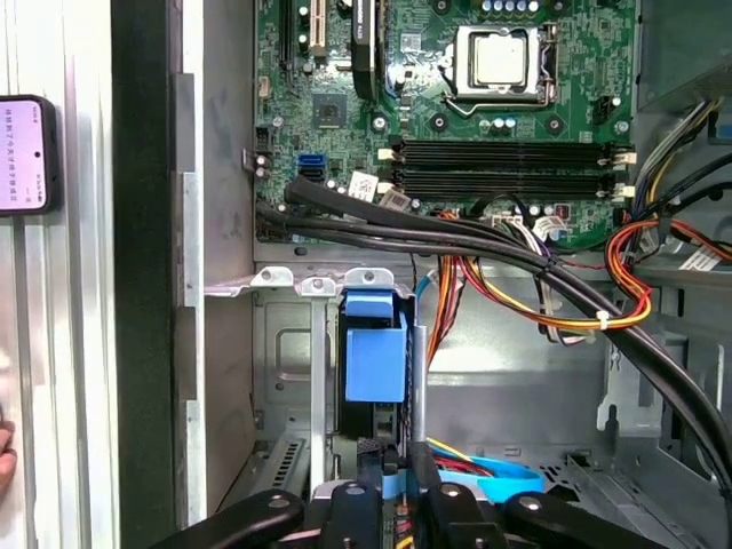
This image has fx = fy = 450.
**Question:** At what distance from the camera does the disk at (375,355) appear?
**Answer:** 16.0 cm.

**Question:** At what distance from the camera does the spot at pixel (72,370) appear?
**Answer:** 32.4 cm.

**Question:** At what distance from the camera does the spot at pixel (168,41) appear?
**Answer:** 14.0 cm.

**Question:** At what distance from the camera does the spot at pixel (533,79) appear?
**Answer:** 28.6 cm.

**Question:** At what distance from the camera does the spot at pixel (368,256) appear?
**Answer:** 30.7 cm.

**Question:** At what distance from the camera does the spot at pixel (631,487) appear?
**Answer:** 28.3 cm.

